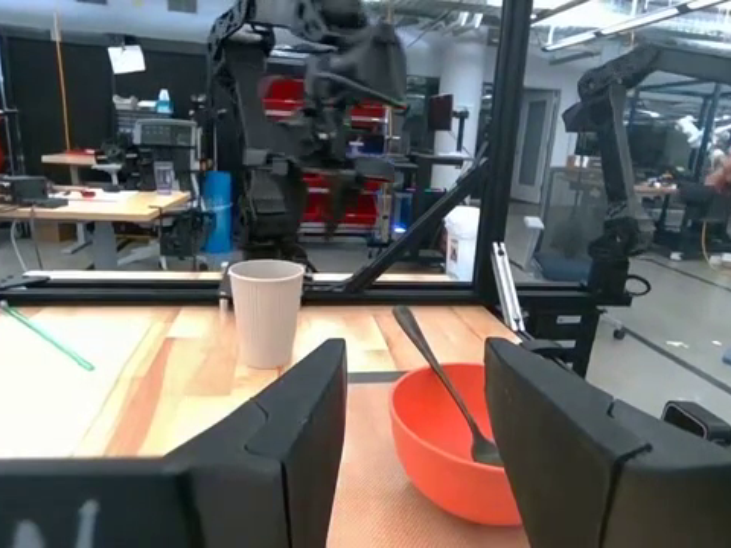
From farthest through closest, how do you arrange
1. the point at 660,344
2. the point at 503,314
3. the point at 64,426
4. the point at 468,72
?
the point at 468,72 > the point at 660,344 > the point at 503,314 > the point at 64,426

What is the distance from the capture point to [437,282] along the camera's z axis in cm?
87.2

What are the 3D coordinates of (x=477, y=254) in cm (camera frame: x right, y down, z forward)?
(18.4, -3.1, 81.0)

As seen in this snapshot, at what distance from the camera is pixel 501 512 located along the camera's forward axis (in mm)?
306

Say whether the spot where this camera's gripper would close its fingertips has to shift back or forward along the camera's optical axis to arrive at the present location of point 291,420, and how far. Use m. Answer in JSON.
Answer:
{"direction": "back", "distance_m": 0.040}

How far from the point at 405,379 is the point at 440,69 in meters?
4.64

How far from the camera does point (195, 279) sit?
2.629 feet

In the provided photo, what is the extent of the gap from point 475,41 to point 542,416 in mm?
5069

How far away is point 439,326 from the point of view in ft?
2.35

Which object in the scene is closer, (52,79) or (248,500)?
(248,500)

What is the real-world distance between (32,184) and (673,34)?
17.248 ft

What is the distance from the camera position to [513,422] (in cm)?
8.7

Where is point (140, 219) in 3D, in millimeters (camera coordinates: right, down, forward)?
(-834, -200, 1842)

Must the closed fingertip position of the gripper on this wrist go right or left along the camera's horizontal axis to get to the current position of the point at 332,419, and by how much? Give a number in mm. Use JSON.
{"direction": "left", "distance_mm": 18}

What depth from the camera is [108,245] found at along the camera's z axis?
2449mm

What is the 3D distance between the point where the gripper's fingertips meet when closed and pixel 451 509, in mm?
255

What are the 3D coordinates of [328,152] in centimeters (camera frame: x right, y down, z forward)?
(-4.1, -13.4, 54.9)

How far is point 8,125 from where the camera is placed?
361.3 centimetres

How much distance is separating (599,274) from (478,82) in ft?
13.67

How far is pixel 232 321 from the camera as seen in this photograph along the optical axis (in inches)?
26.96

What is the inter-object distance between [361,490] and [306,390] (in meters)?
0.33

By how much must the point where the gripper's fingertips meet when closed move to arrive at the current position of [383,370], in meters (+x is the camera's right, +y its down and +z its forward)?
(0.008, 0.092, 0.461)

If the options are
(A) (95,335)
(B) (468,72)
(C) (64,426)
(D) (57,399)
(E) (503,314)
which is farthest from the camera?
(B) (468,72)

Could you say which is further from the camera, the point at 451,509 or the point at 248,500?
the point at 451,509

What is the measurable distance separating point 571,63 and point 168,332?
501.4 centimetres

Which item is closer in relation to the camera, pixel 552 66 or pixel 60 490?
pixel 60 490

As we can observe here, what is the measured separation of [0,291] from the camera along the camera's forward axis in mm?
697
